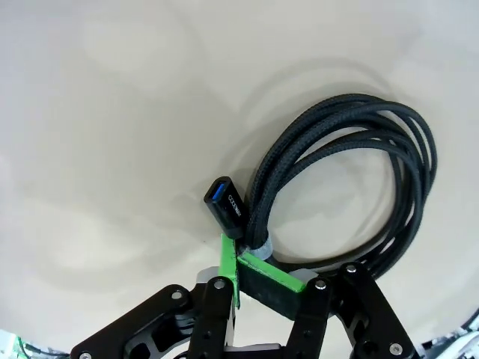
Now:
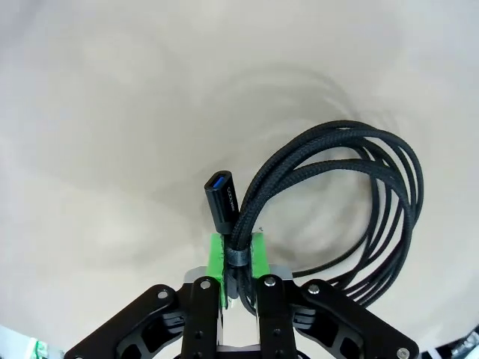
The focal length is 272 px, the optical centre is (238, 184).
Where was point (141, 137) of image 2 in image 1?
[148, 104]
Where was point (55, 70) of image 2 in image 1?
[40, 17]
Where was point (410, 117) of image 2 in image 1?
[452, 108]
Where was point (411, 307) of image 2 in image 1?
[418, 303]
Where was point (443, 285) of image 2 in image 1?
[450, 282]
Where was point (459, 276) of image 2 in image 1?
[464, 273]
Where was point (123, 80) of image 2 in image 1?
[128, 29]
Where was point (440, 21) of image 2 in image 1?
out of view
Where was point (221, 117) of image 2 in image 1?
[256, 84]
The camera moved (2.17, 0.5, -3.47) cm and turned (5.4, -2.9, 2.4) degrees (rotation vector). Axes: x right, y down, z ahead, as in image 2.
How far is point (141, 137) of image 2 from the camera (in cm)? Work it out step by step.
In image 1: (148, 104)
Lens distortion: too large to triangulate
Depth by eye ≈ 15.2 cm
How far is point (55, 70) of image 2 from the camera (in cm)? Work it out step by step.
In image 1: (40, 17)
Lens distortion: too large to triangulate
Depth by eye ≈ 12.7 cm
